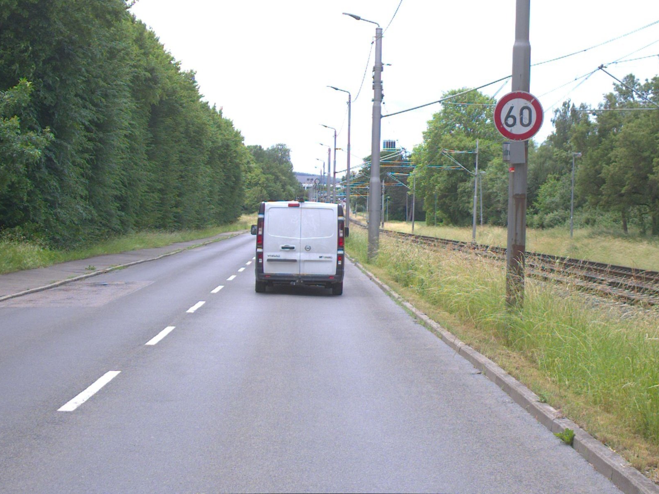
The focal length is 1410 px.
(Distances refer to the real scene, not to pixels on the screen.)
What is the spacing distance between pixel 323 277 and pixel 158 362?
13320 millimetres

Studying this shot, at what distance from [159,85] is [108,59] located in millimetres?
22735

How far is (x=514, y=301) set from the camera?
53.0 feet

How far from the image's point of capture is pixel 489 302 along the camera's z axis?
775 inches

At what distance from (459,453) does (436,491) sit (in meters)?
1.25

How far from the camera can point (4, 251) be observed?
118 feet

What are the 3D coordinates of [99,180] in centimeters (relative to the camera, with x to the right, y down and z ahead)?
(-860, -245, 5275)

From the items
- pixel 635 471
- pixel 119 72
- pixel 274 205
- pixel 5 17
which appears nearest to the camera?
pixel 635 471

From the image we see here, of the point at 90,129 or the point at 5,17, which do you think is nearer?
the point at 5,17

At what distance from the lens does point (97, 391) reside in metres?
12.5

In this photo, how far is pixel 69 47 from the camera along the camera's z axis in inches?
1854

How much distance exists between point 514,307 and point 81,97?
33780mm

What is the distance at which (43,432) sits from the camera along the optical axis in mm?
10050

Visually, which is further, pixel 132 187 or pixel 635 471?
pixel 132 187

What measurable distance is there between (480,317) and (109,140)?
122ft

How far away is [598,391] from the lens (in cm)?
1225

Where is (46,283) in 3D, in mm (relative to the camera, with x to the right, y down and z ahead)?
(-6381, 812, 31805)

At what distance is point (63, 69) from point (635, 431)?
38.6 m

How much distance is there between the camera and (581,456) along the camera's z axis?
30.6 feet

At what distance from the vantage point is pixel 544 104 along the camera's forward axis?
1668cm

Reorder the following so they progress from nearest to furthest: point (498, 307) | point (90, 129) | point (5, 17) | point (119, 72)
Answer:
point (498, 307) → point (5, 17) → point (90, 129) → point (119, 72)

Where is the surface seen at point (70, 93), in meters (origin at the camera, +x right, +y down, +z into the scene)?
(-8.61, -5.08, 46.85)

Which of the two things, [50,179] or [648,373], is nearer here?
[648,373]
